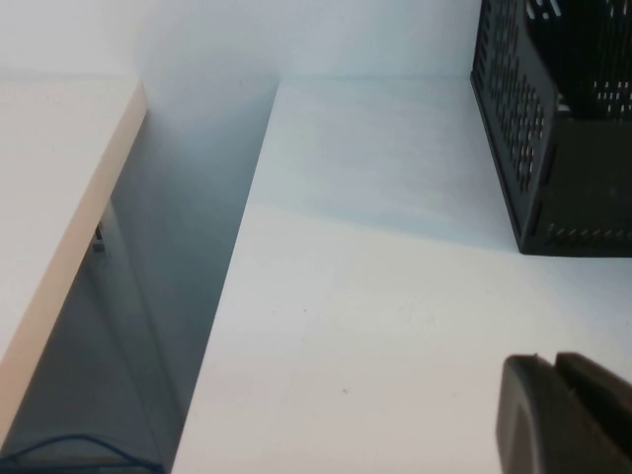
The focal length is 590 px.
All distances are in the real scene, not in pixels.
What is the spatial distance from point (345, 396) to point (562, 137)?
195 mm

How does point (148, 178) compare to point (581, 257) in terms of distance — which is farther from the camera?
point (148, 178)

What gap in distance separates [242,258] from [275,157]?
5.27 inches

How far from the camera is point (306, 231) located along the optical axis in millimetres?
422

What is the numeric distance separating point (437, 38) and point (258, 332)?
38.0 cm

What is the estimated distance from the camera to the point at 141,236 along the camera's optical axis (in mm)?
755

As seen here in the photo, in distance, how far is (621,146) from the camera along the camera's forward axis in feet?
1.147

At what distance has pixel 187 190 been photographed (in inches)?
27.88

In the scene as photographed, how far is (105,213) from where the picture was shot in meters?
0.635

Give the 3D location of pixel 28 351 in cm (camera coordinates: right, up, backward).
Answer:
(-17.6, -6.6, -37.3)

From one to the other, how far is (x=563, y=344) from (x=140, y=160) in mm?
509

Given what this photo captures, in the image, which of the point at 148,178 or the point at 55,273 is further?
the point at 148,178

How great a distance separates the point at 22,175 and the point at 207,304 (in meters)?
0.375

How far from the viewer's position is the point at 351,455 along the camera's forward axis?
0.284 metres

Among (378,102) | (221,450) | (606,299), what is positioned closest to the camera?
(221,450)

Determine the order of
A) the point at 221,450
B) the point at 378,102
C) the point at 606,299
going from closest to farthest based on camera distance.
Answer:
1. the point at 221,450
2. the point at 606,299
3. the point at 378,102

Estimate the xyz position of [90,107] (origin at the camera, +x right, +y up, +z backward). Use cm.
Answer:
(-21.5, 13.4, -58.3)

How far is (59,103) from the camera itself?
590 millimetres

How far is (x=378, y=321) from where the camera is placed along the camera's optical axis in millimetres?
352

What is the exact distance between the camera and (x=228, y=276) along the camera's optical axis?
38.5 centimetres

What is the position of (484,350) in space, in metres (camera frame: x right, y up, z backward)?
(0.096, -0.059, -0.334)

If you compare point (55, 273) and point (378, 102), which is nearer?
point (55, 273)

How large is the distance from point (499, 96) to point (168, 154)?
1.214 feet
